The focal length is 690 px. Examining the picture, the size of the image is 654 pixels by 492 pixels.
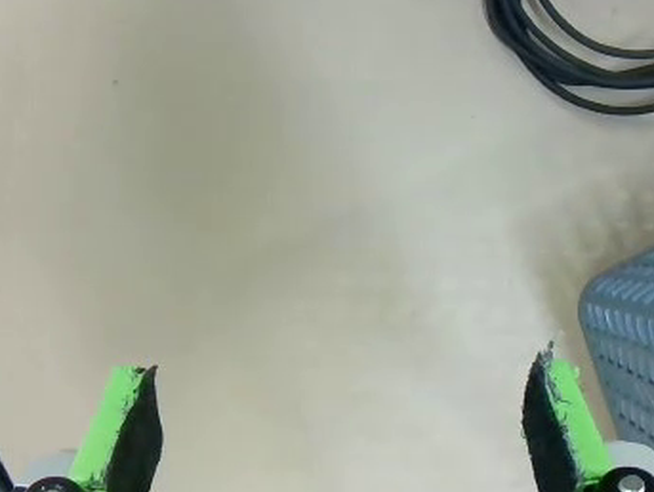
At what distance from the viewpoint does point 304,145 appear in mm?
327

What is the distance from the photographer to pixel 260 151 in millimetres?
327

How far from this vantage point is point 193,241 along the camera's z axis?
328 millimetres

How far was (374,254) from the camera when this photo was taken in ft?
1.08

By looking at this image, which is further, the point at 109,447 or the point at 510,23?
the point at 510,23

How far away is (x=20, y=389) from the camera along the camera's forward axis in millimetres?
331

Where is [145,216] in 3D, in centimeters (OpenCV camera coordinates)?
(-8.8, -1.4, 32.8)

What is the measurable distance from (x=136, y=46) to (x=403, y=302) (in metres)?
0.18

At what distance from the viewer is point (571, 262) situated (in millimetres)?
332

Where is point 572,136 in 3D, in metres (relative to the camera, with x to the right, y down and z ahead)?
(0.124, -0.054, 0.329)

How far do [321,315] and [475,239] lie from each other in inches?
3.28

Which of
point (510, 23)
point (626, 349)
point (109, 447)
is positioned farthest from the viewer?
point (510, 23)

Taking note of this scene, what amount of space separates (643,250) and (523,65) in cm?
11.5

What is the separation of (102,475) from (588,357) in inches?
11.34

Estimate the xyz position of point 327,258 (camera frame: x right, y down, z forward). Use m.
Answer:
(0.000, 0.006, 0.330)

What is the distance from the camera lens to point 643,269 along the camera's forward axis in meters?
0.29

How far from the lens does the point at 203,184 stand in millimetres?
327

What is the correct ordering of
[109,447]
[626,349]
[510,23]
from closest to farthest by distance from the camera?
1. [109,447]
2. [626,349]
3. [510,23]

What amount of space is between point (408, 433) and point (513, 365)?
0.06 meters

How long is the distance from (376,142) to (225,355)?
0.415ft

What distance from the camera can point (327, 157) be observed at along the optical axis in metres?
0.33

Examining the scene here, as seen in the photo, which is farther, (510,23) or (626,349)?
(510,23)

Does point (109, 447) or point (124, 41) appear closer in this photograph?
point (109, 447)
